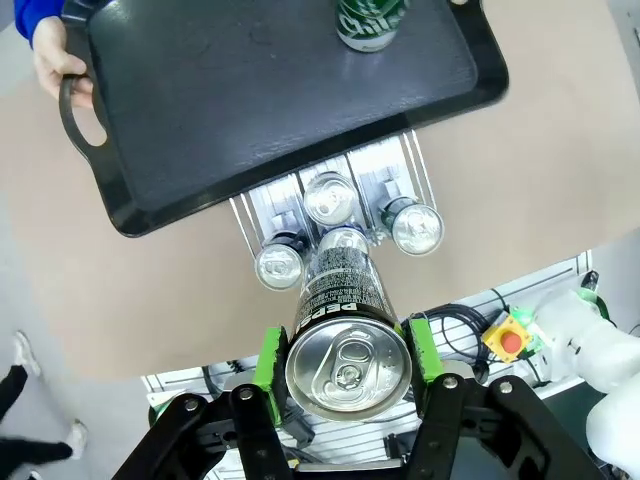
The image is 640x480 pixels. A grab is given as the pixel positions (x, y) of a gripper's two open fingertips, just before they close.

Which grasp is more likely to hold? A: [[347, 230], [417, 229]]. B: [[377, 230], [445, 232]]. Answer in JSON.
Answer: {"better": "B", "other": "finger_hits_object"}

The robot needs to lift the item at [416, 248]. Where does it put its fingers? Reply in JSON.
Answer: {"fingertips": [[391, 251], [433, 198]]}

